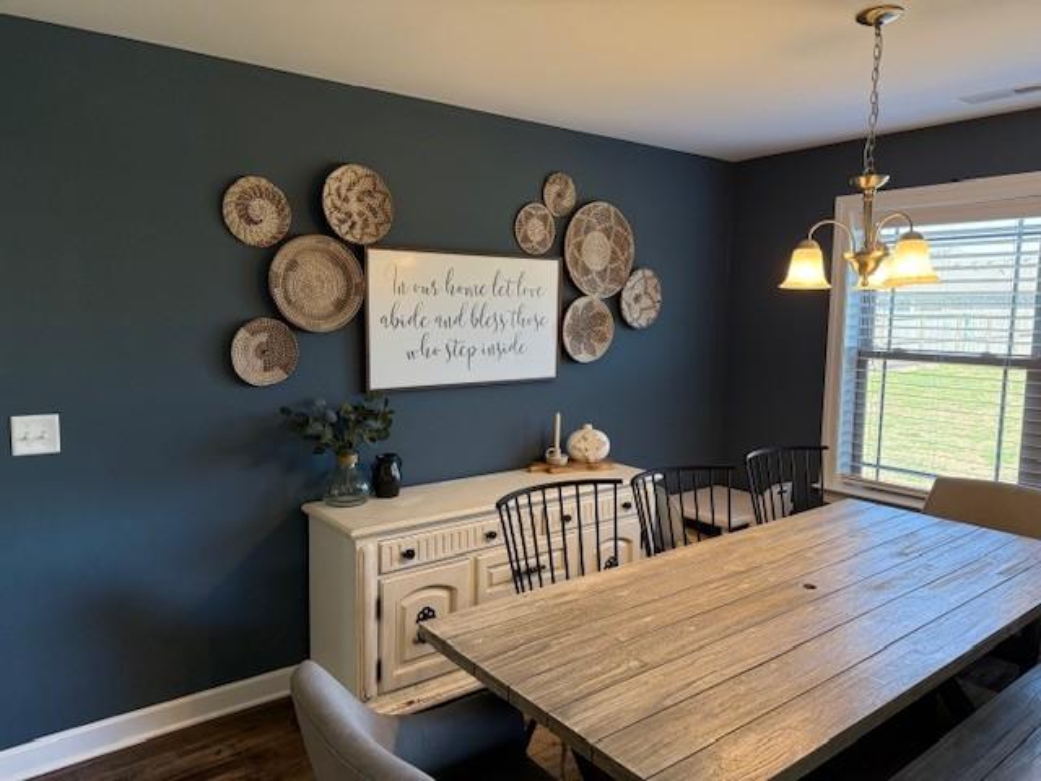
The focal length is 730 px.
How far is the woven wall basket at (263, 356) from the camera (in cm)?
265.8
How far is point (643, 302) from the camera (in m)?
3.812
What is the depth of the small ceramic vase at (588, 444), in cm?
346.3
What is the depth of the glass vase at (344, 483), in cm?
276.4
